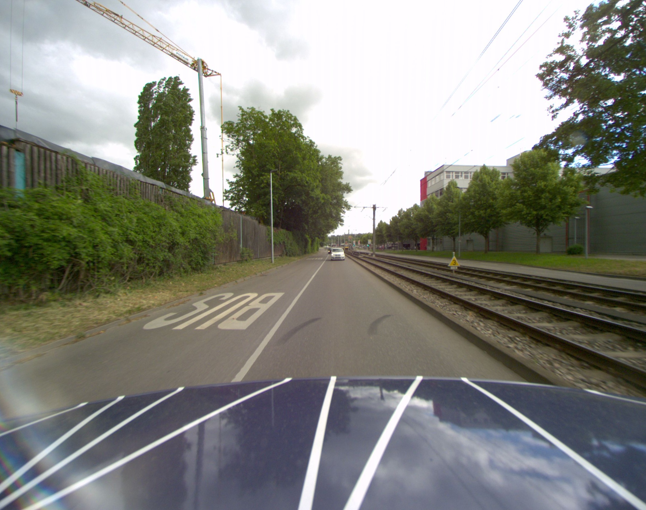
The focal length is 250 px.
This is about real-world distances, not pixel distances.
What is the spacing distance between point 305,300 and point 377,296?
95.1 inches

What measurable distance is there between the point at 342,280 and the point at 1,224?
34.1ft

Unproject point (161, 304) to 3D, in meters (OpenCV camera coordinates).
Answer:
(-4.39, 1.34, 7.16)

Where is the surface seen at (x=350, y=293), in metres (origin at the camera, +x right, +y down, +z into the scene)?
(1.03, 1.40, 9.27)

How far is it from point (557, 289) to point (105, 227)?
14.2 meters

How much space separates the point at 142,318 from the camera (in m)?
6.22

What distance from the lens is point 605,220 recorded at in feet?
88.3

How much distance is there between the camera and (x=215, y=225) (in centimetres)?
1237

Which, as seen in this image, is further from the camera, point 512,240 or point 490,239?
point 490,239

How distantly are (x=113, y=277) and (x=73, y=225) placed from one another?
2.20 m

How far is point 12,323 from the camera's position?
15.9 feet

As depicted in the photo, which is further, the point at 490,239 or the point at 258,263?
the point at 490,239

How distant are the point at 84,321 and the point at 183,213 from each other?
5.73m

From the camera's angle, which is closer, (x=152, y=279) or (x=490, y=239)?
(x=152, y=279)

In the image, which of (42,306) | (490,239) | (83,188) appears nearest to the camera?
(42,306)

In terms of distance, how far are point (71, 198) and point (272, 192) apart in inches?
775

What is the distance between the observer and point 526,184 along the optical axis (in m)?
27.1

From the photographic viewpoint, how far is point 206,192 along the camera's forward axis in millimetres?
38385

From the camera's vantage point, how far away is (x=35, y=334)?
4.69m

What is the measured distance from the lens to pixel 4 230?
446 cm

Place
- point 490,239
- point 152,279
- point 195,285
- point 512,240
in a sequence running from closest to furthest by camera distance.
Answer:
point 152,279 → point 195,285 → point 512,240 → point 490,239

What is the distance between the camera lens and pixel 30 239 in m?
4.82

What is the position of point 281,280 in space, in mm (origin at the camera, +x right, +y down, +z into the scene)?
(-2140, 1311, 13434)
